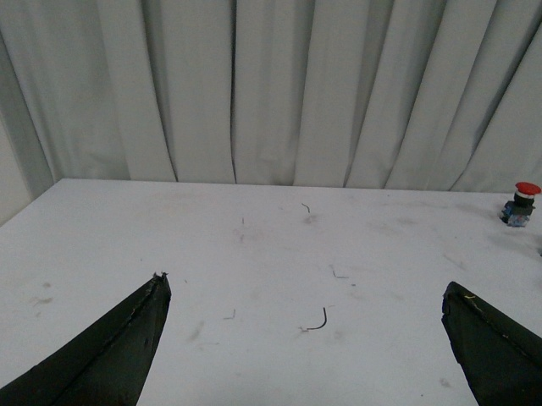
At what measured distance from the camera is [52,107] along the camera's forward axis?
1.952 ft

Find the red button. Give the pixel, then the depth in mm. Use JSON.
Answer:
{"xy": [522, 202], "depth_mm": 583}

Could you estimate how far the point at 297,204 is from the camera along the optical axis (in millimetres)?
641

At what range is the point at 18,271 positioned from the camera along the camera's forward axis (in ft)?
1.497

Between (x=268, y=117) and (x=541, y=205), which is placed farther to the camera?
(x=541, y=205)

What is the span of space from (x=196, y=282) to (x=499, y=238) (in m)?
0.505

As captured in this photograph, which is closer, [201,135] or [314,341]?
[314,341]

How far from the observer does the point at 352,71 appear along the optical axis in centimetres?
54.3

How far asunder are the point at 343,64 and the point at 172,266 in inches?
16.03

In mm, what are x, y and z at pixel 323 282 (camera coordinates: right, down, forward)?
(72, 103, 462)

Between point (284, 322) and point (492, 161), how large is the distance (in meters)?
0.539

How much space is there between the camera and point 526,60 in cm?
53.4

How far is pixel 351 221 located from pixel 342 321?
0.230 metres

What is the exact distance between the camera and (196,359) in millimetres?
354

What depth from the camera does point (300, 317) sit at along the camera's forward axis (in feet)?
1.338

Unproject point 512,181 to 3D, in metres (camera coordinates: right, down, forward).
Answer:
(0.498, -0.054, 0.690)

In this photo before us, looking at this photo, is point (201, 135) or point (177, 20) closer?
point (177, 20)

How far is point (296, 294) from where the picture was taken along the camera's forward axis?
0.441 metres
